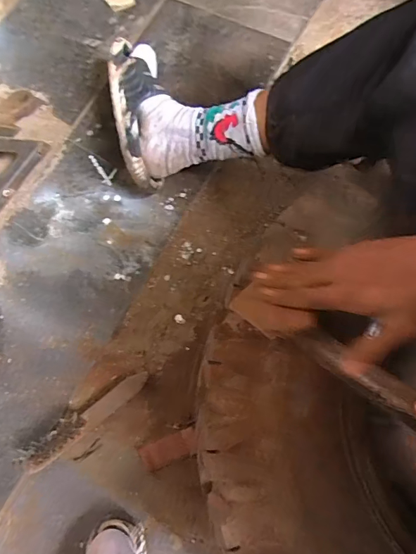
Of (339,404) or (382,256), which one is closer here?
(382,256)

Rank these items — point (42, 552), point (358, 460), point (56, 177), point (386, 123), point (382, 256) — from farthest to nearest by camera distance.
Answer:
point (56, 177) → point (42, 552) → point (386, 123) → point (358, 460) → point (382, 256)

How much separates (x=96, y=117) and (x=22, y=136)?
14.2 centimetres

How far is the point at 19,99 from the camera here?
753 mm

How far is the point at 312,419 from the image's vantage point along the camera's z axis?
1.402 ft

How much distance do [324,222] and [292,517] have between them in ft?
1.119

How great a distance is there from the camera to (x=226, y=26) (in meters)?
0.845

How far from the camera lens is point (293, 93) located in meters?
0.555

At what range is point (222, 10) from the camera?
863mm

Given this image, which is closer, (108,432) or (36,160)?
(108,432)

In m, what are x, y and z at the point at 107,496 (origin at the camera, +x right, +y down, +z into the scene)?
(-0.154, 0.337, 0.575)

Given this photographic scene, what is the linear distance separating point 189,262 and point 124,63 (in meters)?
0.338

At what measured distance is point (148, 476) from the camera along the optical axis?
0.590m

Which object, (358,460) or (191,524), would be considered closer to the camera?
(358,460)

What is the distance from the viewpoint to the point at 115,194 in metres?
0.738

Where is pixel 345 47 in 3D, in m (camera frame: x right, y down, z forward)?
(0.165, -0.274, 0.522)

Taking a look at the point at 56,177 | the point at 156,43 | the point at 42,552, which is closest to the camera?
the point at 42,552

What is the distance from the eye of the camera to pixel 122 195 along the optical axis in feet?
2.419

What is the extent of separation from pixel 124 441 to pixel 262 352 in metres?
0.299

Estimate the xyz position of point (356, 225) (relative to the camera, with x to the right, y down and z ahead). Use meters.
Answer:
(0.179, -0.060, 0.499)

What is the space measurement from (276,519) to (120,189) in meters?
0.584

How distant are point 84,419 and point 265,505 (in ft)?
1.028

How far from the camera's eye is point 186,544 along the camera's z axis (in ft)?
1.822
